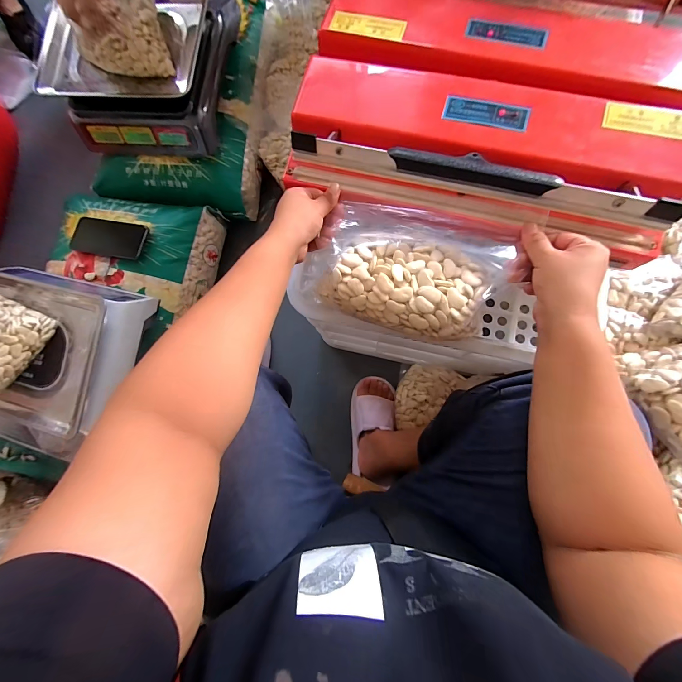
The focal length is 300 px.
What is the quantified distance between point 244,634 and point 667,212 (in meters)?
0.489

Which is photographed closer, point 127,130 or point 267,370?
point 267,370

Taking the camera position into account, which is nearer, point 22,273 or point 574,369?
point 574,369

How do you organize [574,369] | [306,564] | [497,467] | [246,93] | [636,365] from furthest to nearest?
[246,93] > [636,365] > [497,467] > [574,369] > [306,564]

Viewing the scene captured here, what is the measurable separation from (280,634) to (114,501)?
117 millimetres

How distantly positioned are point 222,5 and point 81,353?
0.762 meters

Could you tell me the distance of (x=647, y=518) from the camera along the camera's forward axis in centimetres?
23.2

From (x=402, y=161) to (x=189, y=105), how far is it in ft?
1.784

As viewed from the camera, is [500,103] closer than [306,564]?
No

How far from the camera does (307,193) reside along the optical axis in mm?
357

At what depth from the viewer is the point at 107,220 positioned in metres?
0.659

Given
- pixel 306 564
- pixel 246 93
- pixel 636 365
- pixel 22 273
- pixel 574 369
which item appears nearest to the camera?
pixel 306 564

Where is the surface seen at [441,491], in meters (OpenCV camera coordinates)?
(0.123, 0.184, 0.370)

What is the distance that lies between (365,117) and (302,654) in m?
0.467

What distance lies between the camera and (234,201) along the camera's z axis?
2.376 feet

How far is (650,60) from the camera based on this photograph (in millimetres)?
330

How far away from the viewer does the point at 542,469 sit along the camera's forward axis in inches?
11.22

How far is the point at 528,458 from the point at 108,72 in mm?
943

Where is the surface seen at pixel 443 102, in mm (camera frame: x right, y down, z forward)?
(114, -266, 338)

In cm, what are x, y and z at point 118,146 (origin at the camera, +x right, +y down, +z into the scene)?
(-50.6, -44.2, 69.1)

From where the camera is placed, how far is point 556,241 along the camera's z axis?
12.33 inches

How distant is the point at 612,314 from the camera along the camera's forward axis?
1.335 feet

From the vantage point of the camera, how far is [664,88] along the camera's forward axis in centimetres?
33.0
